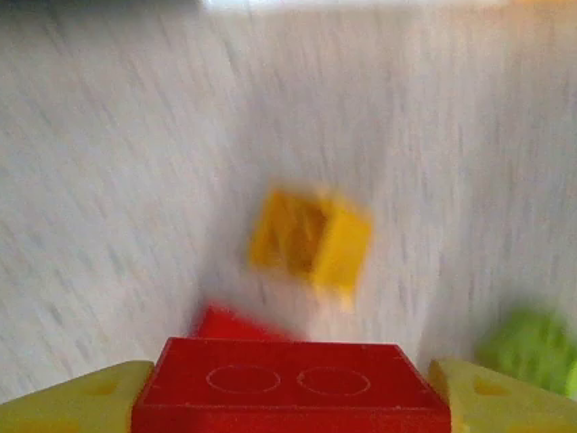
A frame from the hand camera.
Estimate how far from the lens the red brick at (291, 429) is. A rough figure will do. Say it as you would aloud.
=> seven centimetres
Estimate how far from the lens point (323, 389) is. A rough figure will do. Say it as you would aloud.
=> eight centimetres
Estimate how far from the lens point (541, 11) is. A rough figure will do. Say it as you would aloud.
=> twenty-three centimetres
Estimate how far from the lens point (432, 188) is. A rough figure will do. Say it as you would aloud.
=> twenty-one centimetres
